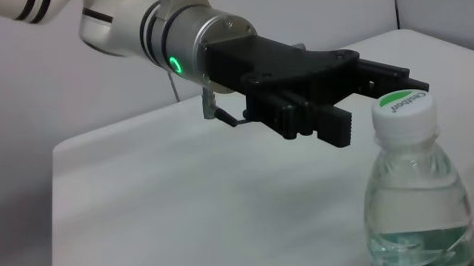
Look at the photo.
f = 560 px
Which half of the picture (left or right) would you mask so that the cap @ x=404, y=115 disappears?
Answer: right
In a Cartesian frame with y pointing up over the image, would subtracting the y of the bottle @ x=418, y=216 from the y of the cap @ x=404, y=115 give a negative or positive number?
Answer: positive
